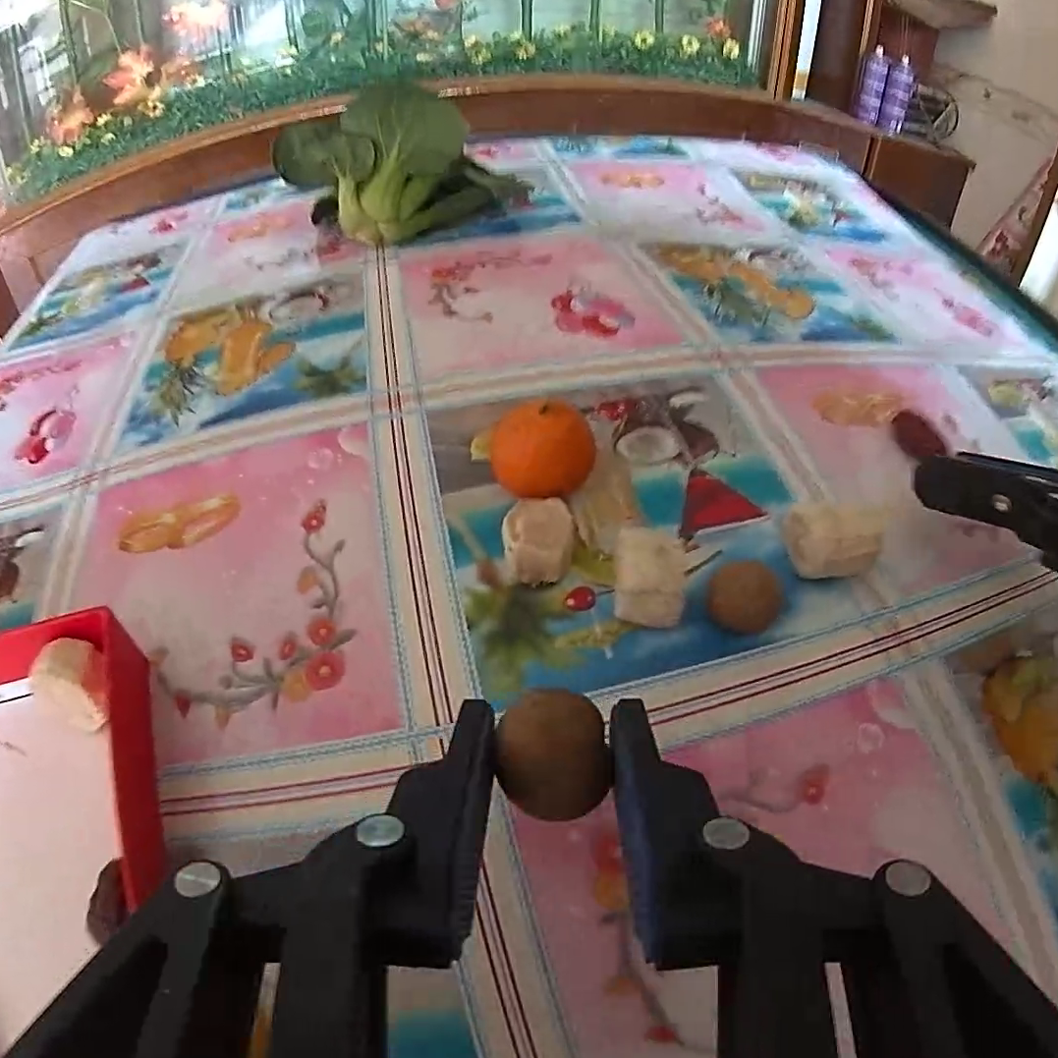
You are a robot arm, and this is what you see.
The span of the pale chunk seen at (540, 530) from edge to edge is 0.02 m.
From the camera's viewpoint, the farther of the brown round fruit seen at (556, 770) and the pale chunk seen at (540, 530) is the pale chunk.
